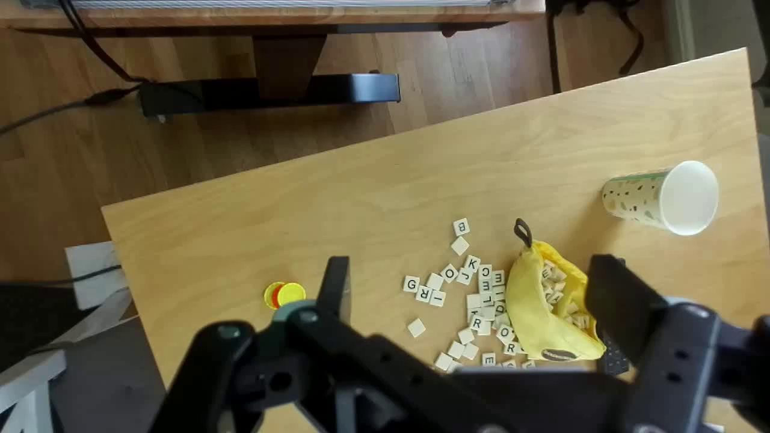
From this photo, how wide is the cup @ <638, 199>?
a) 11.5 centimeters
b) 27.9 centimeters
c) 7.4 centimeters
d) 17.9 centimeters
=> c)
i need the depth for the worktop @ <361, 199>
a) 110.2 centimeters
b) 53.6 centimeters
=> b)
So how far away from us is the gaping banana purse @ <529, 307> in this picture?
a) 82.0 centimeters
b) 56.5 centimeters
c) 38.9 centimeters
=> b)
